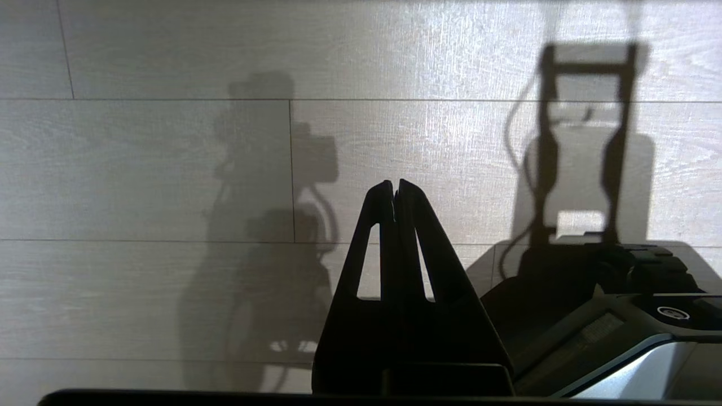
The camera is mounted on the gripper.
Looking through the camera, the spot at <525, 72> is about 0.458 m away.
The camera is separated from the spot at <211, 29> by 0.456 m.
Comparing how far the spot at <510, 120> and the spot at <113, 349> are from the camera, the nearer is the spot at <510, 120>.
